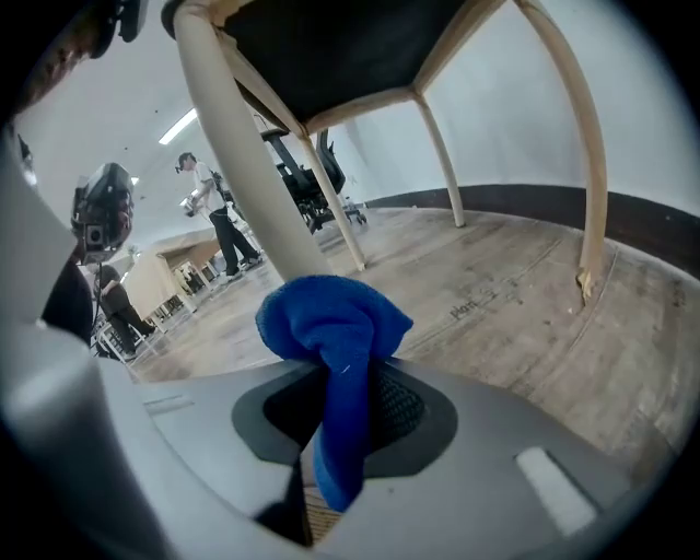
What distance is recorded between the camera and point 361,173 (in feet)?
4.679

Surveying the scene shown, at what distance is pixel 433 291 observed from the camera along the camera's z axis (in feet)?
0.818

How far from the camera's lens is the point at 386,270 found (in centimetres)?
38.1

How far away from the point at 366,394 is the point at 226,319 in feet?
2.368

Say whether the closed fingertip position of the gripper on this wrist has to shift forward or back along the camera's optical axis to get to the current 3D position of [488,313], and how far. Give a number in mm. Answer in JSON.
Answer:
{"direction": "forward", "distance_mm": 59}

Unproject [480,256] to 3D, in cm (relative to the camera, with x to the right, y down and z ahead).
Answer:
(24.4, -3.4, 26.3)

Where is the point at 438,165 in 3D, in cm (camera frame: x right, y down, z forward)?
(33.1, -41.2, 51.8)

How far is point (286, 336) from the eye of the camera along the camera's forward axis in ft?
0.310

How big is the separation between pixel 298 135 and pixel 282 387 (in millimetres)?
455

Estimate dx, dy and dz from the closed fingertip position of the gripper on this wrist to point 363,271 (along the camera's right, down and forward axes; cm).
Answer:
(4.1, -6.0, 32.4)

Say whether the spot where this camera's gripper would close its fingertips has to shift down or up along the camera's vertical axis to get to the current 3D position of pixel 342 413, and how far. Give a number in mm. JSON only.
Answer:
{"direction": "down", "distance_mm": 30}

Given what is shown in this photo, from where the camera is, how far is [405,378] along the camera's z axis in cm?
7.2

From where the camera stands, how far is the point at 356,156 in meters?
1.334

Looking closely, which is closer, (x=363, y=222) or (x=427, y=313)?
(x=427, y=313)

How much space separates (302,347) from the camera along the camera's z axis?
0.307 feet

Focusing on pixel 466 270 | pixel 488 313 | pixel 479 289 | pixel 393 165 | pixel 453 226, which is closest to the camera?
pixel 488 313

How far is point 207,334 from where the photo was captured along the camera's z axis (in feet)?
1.757

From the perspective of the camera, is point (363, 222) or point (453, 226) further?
point (363, 222)

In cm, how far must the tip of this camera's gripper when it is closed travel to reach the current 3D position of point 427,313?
15.8

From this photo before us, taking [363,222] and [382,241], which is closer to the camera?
[382,241]

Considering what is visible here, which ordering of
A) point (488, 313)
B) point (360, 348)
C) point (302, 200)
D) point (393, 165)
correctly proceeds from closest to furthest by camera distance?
1. point (360, 348)
2. point (488, 313)
3. point (393, 165)
4. point (302, 200)

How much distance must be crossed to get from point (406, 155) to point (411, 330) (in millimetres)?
817

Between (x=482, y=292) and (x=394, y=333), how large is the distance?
18.3 centimetres

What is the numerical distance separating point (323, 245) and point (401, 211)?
0.509 meters

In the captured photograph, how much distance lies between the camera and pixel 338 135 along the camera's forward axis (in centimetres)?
141.0

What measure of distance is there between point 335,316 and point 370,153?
129.4 centimetres

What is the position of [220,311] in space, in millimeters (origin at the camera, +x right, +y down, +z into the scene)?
(-709, 201, 756)
